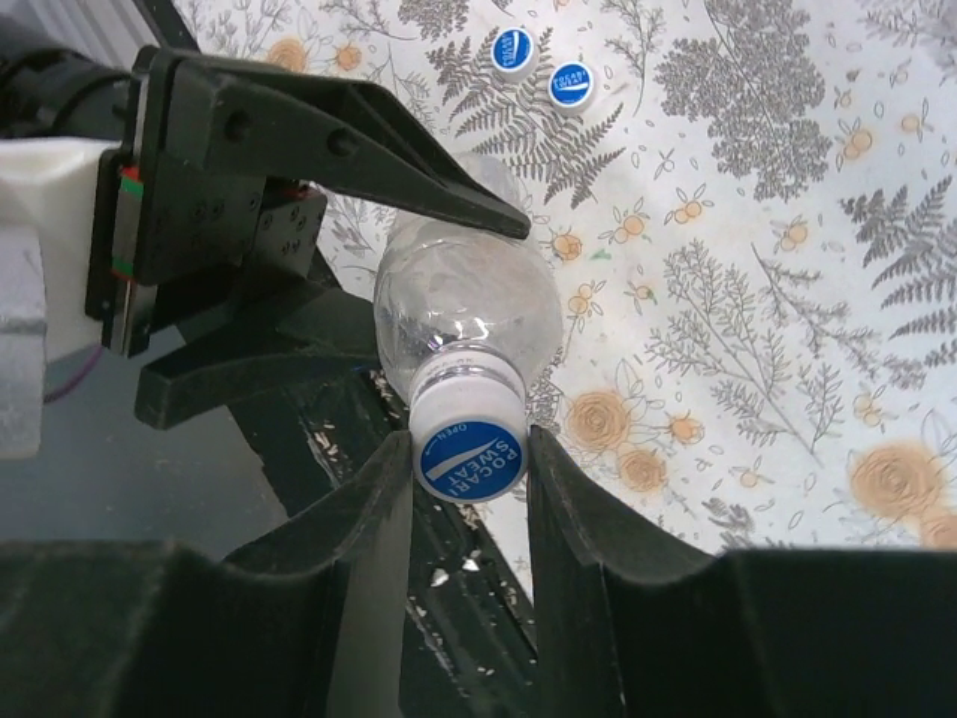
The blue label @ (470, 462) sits 0.136 m from the camera.
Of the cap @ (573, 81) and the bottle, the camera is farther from the cap.
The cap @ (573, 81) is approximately 0.029 m in width.
